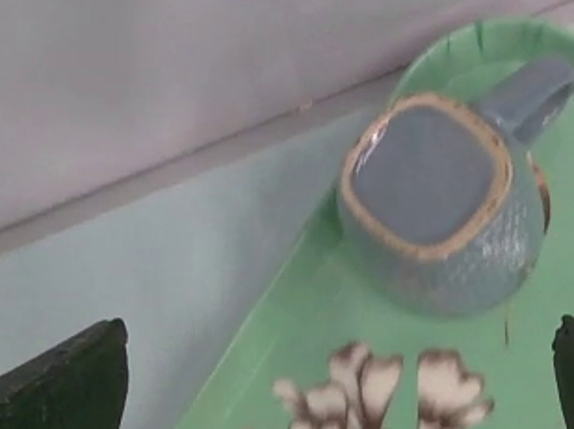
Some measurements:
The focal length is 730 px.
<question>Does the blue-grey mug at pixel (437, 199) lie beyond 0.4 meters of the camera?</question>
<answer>No</answer>
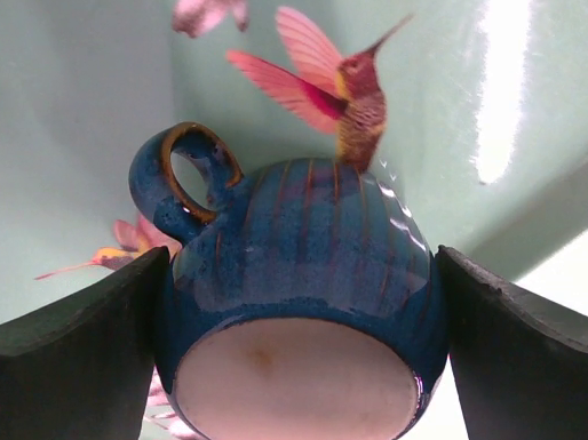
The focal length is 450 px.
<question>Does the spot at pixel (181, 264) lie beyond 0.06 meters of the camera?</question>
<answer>Yes</answer>
